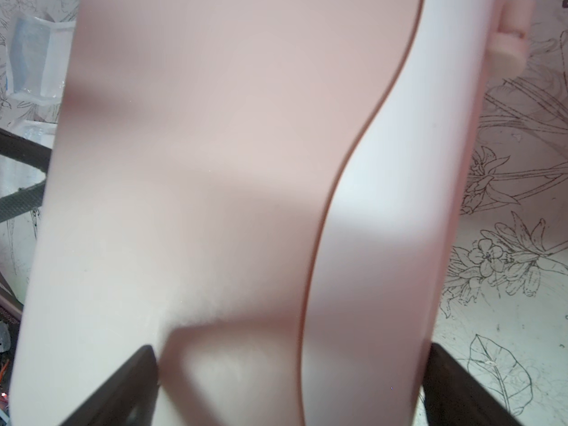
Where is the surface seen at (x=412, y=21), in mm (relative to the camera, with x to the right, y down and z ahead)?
(31, -44, 71)

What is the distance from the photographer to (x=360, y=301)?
0.08m

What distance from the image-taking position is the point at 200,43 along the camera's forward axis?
0.311 feet

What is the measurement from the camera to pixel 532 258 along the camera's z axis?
0.19 m

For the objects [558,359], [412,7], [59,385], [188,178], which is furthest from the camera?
[558,359]

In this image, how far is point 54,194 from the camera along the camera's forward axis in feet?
0.40

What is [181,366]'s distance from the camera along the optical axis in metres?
0.10

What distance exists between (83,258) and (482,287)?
22.3cm

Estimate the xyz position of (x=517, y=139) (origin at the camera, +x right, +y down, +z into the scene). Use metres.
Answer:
(0.150, -0.045, 0.191)

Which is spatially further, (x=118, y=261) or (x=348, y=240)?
(x=118, y=261)

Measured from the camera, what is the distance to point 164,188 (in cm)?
10.2

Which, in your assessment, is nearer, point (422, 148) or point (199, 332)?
point (422, 148)

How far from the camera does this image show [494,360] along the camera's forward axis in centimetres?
20.0

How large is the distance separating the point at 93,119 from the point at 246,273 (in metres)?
0.08

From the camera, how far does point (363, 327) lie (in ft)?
0.26

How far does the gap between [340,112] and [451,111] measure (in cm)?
2.6

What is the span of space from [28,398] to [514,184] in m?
0.27

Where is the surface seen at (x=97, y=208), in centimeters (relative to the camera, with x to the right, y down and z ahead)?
(-6.9, -0.2, 11.4)

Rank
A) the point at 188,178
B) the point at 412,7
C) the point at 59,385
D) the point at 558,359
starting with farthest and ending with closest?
the point at 558,359, the point at 59,385, the point at 188,178, the point at 412,7

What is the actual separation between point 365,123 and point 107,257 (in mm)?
98

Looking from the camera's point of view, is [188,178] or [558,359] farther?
[558,359]

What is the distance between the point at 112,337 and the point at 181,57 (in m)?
0.09

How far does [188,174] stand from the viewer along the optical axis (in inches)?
3.83
